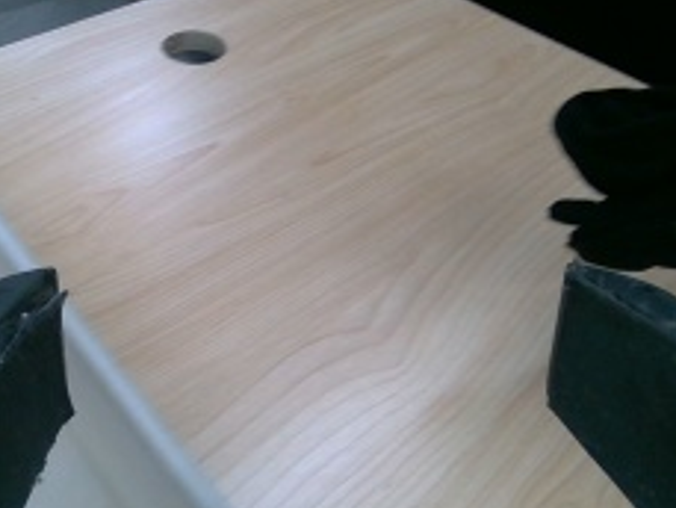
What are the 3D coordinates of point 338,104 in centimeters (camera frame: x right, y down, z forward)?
(-0.2, -10.5, 45.7)

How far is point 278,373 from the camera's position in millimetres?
299

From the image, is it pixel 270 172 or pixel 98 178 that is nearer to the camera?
pixel 98 178

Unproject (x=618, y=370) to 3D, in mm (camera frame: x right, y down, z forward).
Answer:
(35, 15, 88)

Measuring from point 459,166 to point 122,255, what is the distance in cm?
22.3

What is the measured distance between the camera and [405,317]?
336mm

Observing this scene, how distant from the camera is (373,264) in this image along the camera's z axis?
1.176 ft

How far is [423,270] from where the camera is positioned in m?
0.361

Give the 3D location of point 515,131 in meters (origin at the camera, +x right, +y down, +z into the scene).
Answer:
(0.120, -0.085, 0.468)

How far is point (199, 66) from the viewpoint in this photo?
0.465 metres

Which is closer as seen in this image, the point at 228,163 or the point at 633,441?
the point at 633,441

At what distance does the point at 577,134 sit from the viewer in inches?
10.30

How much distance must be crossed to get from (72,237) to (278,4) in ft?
1.022

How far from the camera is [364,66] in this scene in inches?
19.57

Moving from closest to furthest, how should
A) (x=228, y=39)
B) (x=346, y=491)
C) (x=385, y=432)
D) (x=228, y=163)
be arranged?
1. (x=346, y=491)
2. (x=385, y=432)
3. (x=228, y=163)
4. (x=228, y=39)

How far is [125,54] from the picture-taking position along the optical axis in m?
0.463

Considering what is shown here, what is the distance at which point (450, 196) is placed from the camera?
16.08 inches

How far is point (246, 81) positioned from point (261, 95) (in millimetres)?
21

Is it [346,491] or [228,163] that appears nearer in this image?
[346,491]

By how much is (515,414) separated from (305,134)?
220 mm

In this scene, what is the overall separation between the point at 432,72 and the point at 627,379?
17.65 inches

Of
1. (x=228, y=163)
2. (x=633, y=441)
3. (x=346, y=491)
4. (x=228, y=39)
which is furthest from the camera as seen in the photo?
(x=228, y=39)

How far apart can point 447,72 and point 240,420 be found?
337mm
